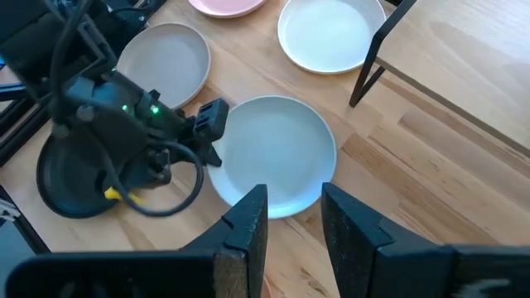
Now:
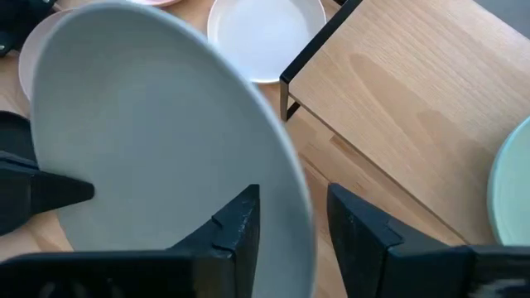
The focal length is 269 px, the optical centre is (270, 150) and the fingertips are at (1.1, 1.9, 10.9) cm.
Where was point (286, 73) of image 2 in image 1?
[379, 32]
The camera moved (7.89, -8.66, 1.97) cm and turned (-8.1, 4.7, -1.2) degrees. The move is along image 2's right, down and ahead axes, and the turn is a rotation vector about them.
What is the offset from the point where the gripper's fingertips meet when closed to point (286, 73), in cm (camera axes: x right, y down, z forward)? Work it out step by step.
Match in image 1: (379, 32)
Lens distortion: small
Corrected for the turn = (379, 32) rotated by (8.1, -4.7, 1.2) degrees = (364, -10)
Shift in y = -10 - 73 = -83 px
Pixels from centre = -10 - 150 = -160 px
Depth = (focal length · move down - pixels from centre · move ahead) / shift = (269 · (-8.66) - (-160) · 1.97) / (-83) = (-2329.54 - (-315.2)) / (-83) = -2014.34 / (-83) = 24.3 cm
Right of the camera = (x - centre x) · depth / focal length = (286 - 270) · 24.3 / 269 = 1.4 cm
Down from the camera = (y - centre y) · depth / focal length = (73 - 150) · 24.3 / 269 = -7.0 cm
From the fingertips = (right, down, depth) - fingertips = (1.4, -7.0, 24.3) - (1.1, 1.9, 10.9) = (0.3, -8.9, 13.4) cm
If I closed now, would that point be between the fingertips? no
